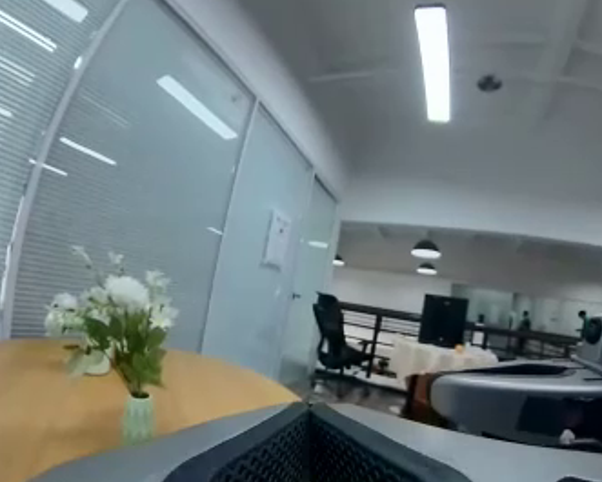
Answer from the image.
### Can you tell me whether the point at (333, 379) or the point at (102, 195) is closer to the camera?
The point at (102, 195).

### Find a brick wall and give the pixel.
Brick wall not visible.

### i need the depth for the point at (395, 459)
About 5.7 centimeters.

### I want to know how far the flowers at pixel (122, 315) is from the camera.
About 33.7 centimeters.

